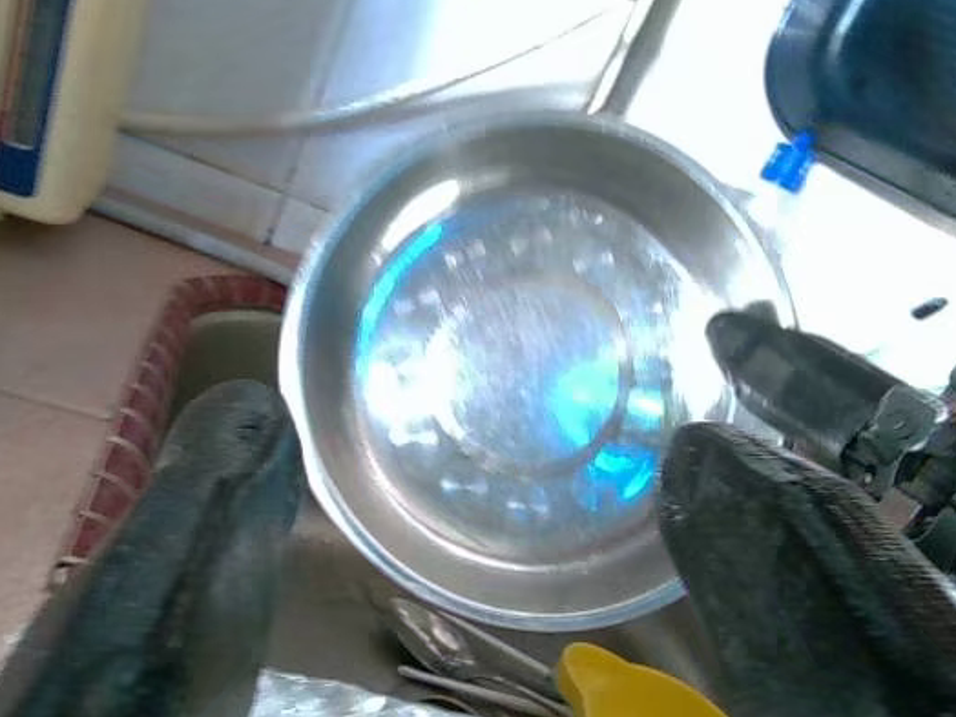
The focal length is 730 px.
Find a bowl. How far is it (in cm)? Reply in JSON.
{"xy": [497, 362], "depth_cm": 24.3}
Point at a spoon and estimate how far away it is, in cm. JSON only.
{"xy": [429, 635], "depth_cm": 43.3}
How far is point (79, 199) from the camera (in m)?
0.32
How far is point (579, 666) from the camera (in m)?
0.42
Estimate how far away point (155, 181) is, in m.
0.46
